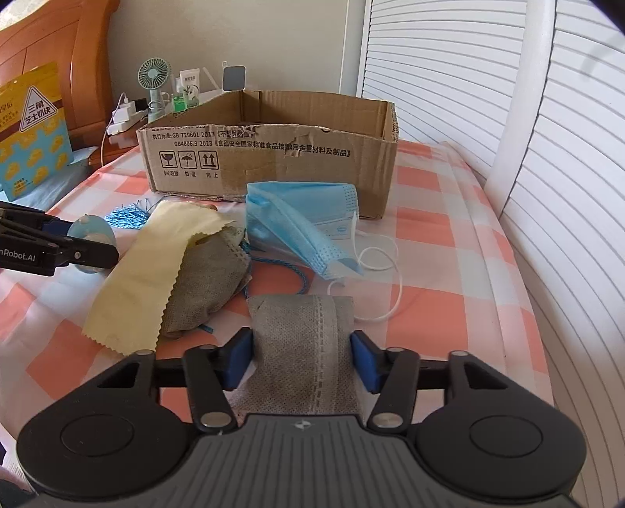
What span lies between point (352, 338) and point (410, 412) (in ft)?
0.239

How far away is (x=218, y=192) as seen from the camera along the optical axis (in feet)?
0.877

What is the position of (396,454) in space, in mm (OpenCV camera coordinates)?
(19, 38, 49)

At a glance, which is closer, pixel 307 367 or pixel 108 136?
pixel 307 367

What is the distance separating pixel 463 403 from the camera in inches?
2.46

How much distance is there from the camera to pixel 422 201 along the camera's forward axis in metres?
0.286

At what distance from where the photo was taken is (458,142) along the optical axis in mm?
443

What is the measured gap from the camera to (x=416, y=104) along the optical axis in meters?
0.558

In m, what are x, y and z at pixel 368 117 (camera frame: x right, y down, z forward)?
(0.099, -0.231, 0.399)

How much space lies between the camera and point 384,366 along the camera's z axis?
0.097 m

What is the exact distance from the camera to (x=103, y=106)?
61.9 centimetres

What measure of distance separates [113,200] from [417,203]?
340 millimetres

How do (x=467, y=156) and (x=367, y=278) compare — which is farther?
(x=467, y=156)

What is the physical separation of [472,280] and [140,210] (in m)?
0.315

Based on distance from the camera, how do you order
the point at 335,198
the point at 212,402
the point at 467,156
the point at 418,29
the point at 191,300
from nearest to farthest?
the point at 212,402, the point at 191,300, the point at 335,198, the point at 467,156, the point at 418,29

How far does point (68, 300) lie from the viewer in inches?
6.83

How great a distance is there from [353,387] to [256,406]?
0.158 ft

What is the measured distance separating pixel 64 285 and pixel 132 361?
178 mm

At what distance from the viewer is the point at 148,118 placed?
68.6 cm

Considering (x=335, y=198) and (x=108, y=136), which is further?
(x=108, y=136)

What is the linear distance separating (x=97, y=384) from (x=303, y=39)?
1.064 metres

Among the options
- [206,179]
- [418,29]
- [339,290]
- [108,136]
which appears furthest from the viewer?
[108,136]

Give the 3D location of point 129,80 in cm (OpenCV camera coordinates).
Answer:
(-61.3, -65.6, 72.6)
